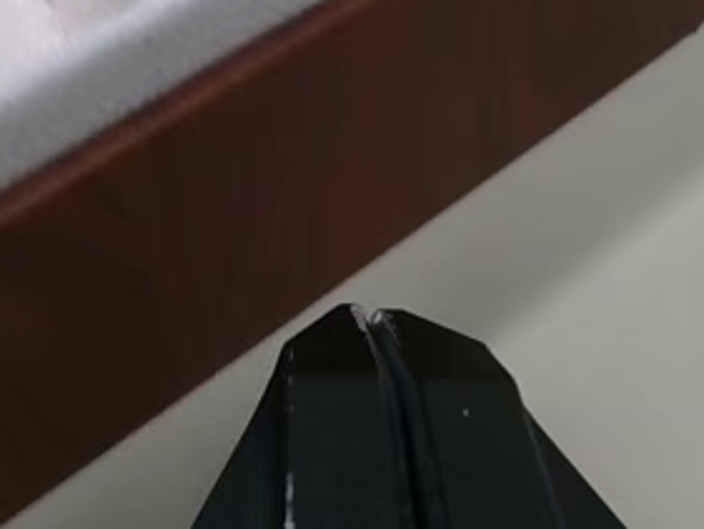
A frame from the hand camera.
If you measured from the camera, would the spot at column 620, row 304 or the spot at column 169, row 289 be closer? the spot at column 169, row 289
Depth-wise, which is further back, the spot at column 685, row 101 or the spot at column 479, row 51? the spot at column 685, row 101
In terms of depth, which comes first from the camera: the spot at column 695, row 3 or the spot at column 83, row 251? the spot at column 83, row 251
